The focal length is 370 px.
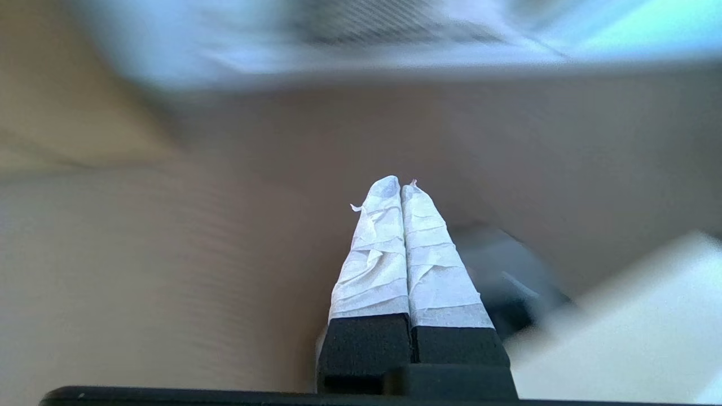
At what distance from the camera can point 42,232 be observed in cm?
61.9

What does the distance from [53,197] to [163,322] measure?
0.286m

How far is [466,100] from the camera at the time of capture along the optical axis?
0.948 m

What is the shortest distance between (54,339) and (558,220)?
1158 millimetres

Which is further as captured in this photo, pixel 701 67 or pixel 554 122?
pixel 701 67

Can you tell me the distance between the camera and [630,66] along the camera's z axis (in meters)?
1.179

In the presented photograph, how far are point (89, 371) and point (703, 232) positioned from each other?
68.87 inches

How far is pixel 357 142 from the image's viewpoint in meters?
0.837

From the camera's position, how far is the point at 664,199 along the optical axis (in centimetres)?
118.3

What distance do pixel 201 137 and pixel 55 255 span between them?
319 mm

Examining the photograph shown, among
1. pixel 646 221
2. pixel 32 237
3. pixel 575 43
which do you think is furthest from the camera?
pixel 646 221

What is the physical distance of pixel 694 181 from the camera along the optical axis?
1.243 meters

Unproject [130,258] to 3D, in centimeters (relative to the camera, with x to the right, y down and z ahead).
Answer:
(-41.8, 9.0, 66.1)

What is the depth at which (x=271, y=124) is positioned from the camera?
0.775 metres

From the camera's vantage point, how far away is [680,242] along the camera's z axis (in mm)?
1190

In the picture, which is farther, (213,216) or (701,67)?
(701,67)

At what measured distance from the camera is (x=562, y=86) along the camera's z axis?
106.3 centimetres

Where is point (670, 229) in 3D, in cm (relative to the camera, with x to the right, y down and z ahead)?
(100.5, 6.5, 117.9)

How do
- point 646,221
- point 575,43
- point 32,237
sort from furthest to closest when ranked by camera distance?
point 646,221 → point 575,43 → point 32,237

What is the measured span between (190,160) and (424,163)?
0.518 meters

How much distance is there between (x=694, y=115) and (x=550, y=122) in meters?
0.683

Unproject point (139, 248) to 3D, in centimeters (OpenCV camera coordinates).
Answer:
(-40.6, 7.2, 66.8)
